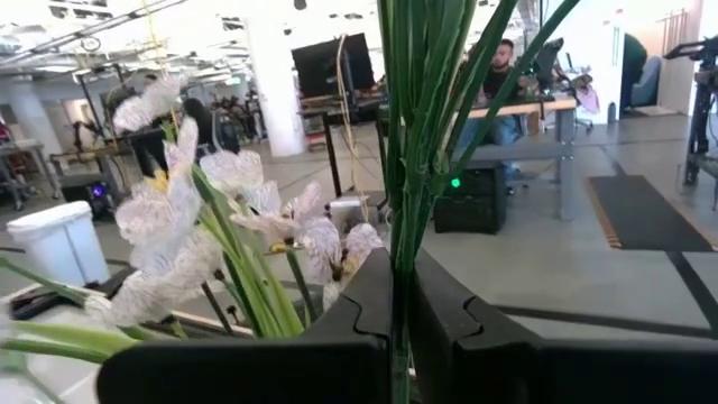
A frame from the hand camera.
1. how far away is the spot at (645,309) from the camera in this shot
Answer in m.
roughly 1.604 metres
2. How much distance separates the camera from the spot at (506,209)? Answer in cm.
roughly 303.2 centimetres
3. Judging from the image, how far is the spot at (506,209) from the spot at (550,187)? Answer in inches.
roughly 23.4 inches
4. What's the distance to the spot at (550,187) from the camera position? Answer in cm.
roughly 328.5 centimetres
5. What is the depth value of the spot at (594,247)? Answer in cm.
roughly 219.9 centimetres
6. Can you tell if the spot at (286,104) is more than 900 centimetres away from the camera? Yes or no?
no
